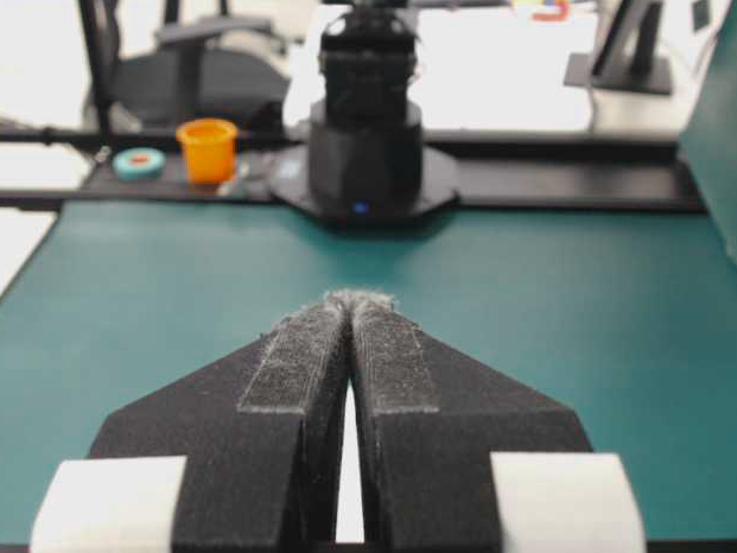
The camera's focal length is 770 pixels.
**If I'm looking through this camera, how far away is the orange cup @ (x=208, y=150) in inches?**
30.1 in

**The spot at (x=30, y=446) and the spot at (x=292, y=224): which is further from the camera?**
the spot at (x=292, y=224)

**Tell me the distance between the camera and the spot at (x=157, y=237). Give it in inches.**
28.5 in

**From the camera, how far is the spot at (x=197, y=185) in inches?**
31.2 in

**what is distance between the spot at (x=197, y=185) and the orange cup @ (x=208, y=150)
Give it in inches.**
1.8 in

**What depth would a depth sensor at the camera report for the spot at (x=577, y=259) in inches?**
27.9 in

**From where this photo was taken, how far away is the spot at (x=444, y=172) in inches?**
31.2 in

